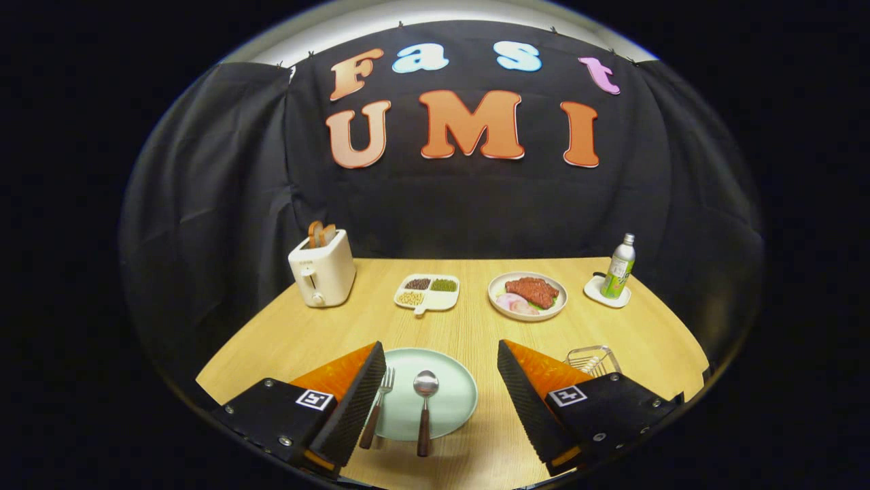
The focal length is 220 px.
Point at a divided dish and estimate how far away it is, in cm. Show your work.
Position in the image: (427, 294)
Opposite edges: (395, 294), (459, 294)
Size in pixels = 459 - 395 = 64 px
Physical size ≈ 15.9 cm
Distance from the camera = focal length * physical size / size in pixels = 220 * 15.9 / 64 = 54.7 cm
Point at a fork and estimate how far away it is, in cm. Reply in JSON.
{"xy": [374, 414], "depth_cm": 22.8}
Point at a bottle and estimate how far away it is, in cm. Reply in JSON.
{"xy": [619, 267], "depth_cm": 40.6}
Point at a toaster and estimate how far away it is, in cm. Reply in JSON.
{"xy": [323, 272], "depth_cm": 46.4}
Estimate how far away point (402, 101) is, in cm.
61.5
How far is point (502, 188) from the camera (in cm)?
72.0
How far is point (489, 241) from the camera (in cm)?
81.2
